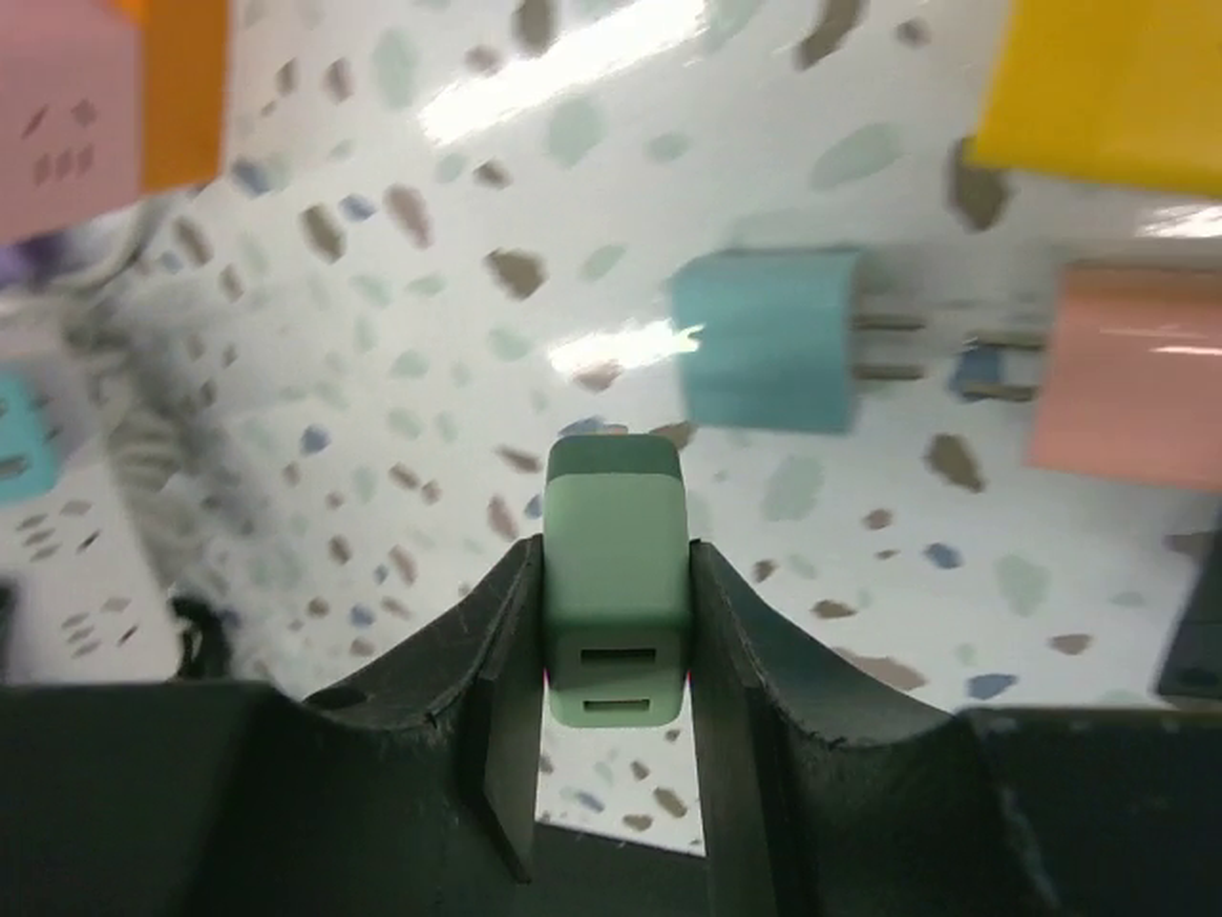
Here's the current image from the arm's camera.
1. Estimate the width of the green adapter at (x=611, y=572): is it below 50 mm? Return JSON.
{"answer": true}
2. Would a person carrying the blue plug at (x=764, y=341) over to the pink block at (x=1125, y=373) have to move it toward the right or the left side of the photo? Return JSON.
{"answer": "right"}
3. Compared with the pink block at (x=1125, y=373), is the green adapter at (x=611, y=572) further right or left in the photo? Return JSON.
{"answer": "left"}
